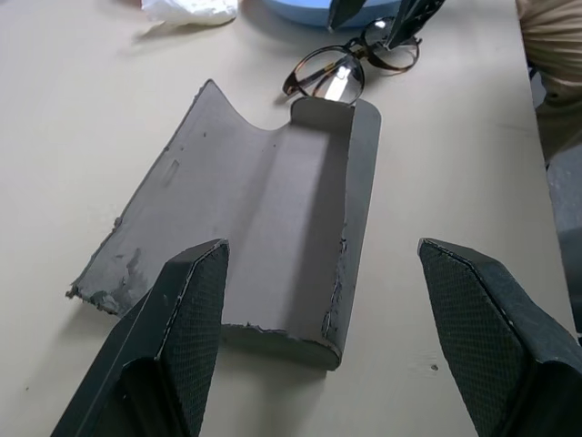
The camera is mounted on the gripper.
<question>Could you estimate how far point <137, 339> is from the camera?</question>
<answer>0.062 m from the camera.</answer>
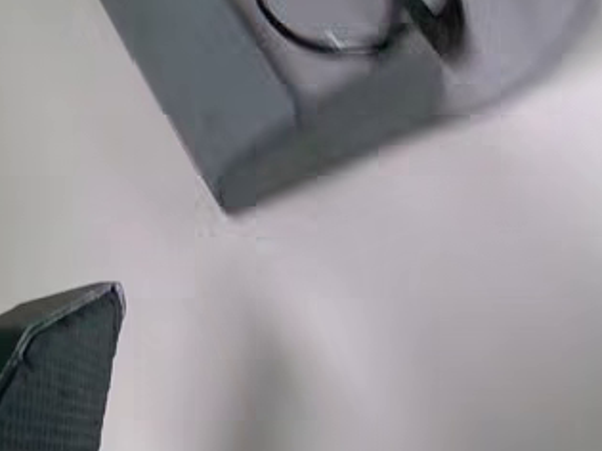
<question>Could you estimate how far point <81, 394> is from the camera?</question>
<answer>0.085 m from the camera.</answer>
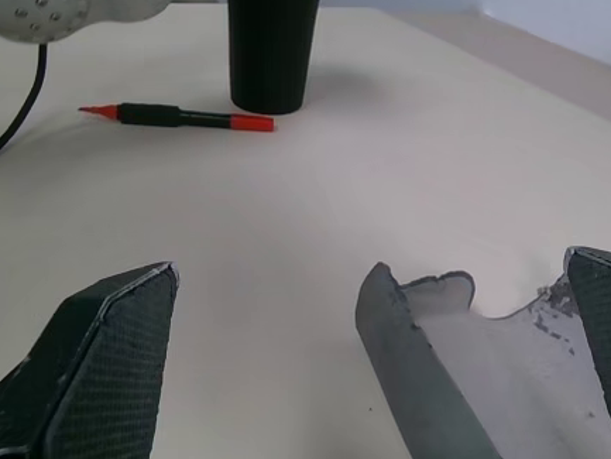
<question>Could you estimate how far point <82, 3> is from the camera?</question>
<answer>0.303 m from the camera.</answer>
